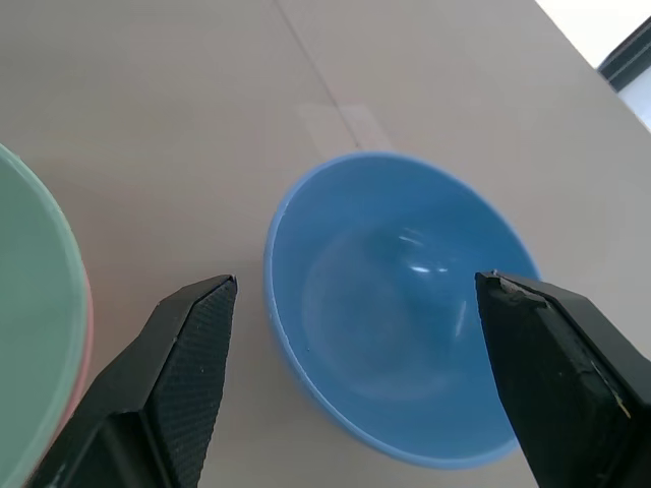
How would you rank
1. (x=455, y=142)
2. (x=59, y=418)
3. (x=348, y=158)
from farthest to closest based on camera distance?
(x=455, y=142) → (x=348, y=158) → (x=59, y=418)

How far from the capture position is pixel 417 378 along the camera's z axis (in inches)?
7.85

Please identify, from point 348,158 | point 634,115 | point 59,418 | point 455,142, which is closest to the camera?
point 59,418

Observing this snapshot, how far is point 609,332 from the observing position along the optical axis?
0.214ft

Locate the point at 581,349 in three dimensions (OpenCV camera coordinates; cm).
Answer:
(4.2, 1.7, 6.4)

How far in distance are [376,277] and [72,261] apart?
0.468 feet

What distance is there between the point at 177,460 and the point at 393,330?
6.23 inches

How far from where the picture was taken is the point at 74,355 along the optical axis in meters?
0.11

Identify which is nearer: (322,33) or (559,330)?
(559,330)

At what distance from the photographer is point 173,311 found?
7.5 cm

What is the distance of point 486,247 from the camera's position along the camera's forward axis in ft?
0.67

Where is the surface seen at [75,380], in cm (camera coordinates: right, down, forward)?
(-6.6, 3.7, 10.7)

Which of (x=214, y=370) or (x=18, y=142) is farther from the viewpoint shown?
(x=18, y=142)

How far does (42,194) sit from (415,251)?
0.552 ft

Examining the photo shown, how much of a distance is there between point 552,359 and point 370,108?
26.3cm

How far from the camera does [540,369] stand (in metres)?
0.07

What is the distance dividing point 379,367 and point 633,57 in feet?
2.52

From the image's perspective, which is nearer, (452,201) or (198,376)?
(198,376)

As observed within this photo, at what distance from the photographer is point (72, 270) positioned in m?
0.12

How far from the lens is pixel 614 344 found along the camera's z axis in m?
0.06

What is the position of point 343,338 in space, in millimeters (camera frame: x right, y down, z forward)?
(11, 46, 195)

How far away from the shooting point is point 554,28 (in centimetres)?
52.7

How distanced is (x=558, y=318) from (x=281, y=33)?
11.80 inches
